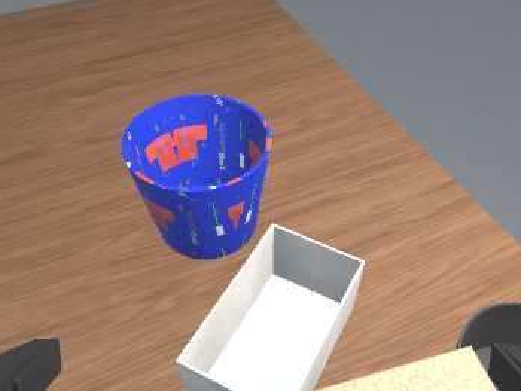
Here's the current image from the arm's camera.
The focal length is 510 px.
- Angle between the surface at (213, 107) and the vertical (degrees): 7
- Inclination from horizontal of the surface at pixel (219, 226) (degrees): 82
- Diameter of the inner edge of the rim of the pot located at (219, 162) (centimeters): 11.6
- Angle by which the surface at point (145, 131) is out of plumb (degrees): 7
